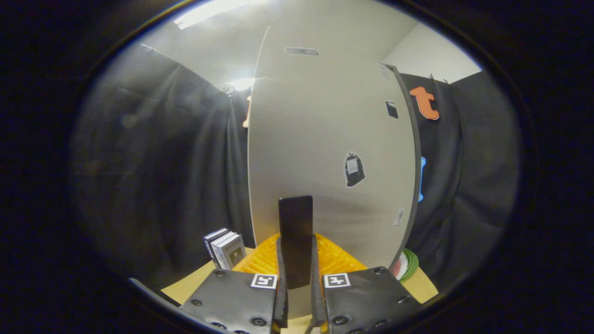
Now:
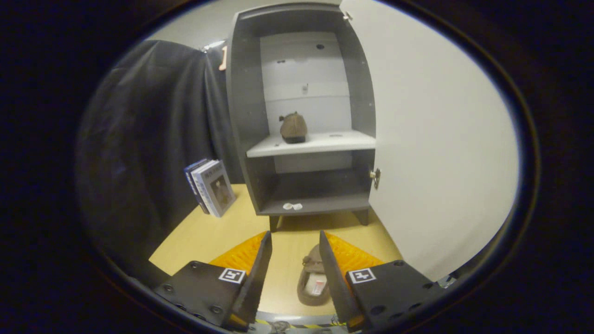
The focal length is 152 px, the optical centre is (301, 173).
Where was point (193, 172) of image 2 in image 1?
[213, 243]
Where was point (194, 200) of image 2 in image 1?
[208, 257]
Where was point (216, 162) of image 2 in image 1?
[235, 236]
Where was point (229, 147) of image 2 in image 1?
[245, 215]
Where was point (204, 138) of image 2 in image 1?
[222, 202]
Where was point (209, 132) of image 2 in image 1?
[226, 192]
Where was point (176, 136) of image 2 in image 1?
[194, 194]
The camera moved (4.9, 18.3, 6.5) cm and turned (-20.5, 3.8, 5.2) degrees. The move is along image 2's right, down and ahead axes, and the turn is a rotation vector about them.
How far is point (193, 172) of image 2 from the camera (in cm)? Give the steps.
Match in image 1: (213, 243)
Lens distortion: too large to triangulate
Estimated depth ≈ 47.3 cm
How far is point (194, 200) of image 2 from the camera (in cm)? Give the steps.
Match in image 1: (208, 257)
Lens distortion: too large to triangulate
Estimated depth ≈ 70.4 cm
